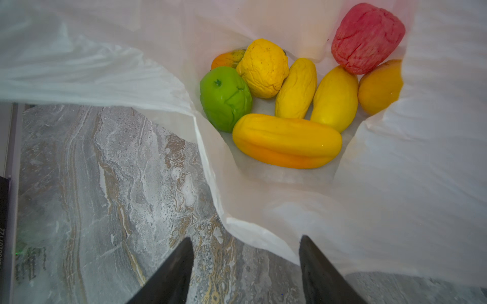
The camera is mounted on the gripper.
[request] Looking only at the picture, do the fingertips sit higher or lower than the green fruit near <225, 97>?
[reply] lower
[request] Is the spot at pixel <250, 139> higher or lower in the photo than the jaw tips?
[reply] higher
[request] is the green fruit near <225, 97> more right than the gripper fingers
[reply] no
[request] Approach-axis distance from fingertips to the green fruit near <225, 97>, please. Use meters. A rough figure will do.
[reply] 0.15
